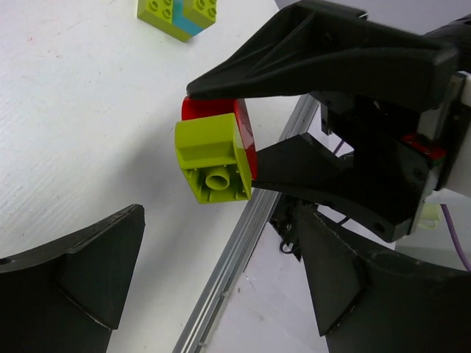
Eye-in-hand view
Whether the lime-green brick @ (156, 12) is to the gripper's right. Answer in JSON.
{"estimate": false}
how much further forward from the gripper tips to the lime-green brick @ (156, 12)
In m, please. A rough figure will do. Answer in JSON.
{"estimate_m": 0.25}
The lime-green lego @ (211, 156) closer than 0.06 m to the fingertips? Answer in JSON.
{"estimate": true}
